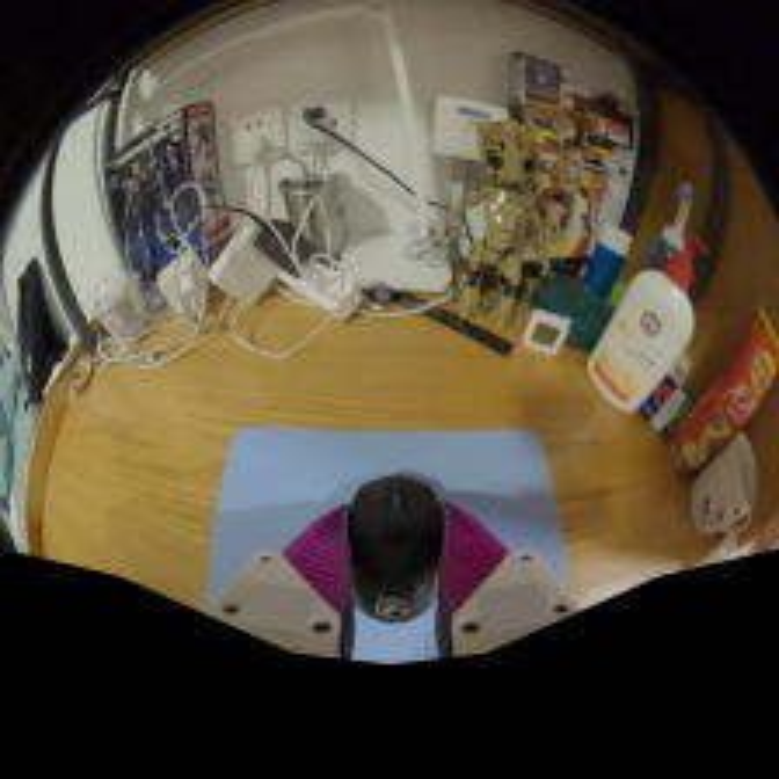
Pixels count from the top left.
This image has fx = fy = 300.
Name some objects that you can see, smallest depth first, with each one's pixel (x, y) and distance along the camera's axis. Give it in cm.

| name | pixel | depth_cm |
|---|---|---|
| blue mouse pad | [276, 481] | 21.4 |
| gold robot figurine | [509, 151] | 22.1 |
| blue bottle | [613, 245] | 28.5 |
| small white square box | [544, 332] | 29.5 |
| white power adapter | [241, 269] | 30.6 |
| white power strip | [328, 290] | 30.6 |
| white power adapter | [182, 283] | 31.7 |
| metal cup | [325, 227] | 33.2 |
| black ruler | [436, 314] | 33.7 |

